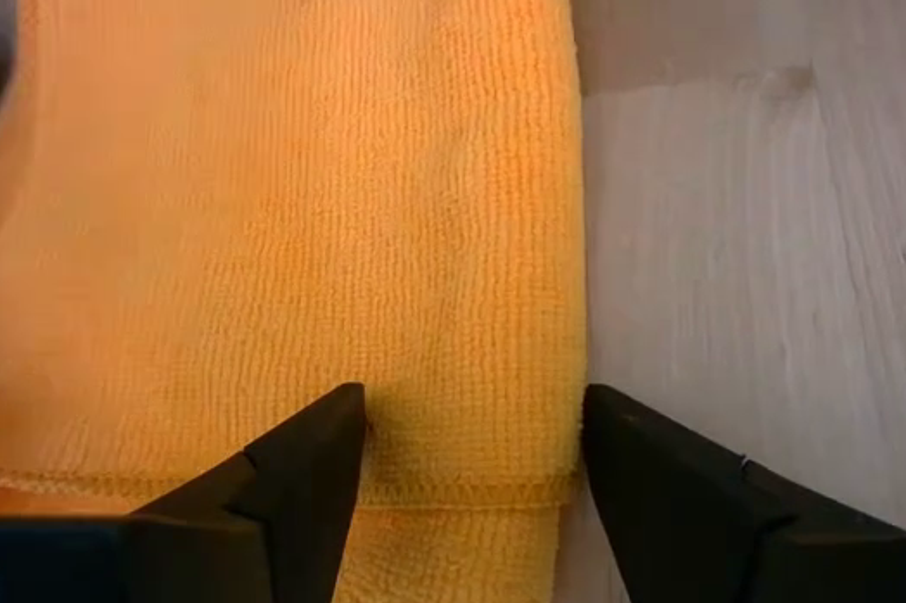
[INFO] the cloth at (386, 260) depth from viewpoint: 12 centimetres
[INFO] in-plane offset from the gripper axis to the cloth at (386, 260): Left: 2 centimetres; up: 3 centimetres
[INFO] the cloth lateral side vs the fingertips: Left
